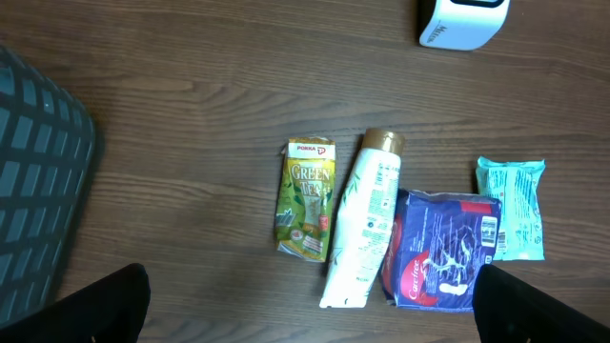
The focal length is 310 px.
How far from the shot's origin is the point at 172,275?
0.36m

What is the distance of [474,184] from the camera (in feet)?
1.33

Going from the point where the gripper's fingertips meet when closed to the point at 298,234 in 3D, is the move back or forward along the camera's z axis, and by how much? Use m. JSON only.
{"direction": "forward", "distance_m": 0.243}

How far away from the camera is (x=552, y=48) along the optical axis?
43.4cm

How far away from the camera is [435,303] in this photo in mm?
332

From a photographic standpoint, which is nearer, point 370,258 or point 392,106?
point 370,258

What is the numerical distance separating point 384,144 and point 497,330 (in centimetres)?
28.5

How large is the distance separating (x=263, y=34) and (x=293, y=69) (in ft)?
0.19

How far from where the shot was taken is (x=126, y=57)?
14.96 inches

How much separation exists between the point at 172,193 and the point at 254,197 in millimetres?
99

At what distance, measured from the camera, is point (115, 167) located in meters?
0.37

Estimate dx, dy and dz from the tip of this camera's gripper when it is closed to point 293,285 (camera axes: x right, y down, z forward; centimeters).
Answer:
(-1.5, 10.3, 27.9)

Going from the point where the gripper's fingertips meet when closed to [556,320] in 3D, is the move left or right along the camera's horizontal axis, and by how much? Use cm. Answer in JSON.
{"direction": "right", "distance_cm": 5.2}

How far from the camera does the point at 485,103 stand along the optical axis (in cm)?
41.7

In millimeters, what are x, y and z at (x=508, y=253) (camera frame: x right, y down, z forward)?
(253, 102, 383)

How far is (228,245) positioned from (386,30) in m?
0.34

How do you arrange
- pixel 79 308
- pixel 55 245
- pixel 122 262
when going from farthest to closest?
pixel 122 262, pixel 55 245, pixel 79 308

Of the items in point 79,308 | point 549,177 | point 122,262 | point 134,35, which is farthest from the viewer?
point 549,177

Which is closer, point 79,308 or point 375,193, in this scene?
point 79,308

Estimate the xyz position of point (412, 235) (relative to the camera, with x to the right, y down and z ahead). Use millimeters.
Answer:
(115, 69, 335)

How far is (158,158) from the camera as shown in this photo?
0.37 meters

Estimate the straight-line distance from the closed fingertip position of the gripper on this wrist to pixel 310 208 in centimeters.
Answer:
24.7

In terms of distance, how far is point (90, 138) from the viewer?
32.0 centimetres

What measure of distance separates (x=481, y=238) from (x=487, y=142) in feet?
0.47

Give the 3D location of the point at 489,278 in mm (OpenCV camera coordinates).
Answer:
(50, 29, 83)

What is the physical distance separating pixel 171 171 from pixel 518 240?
0.44 meters
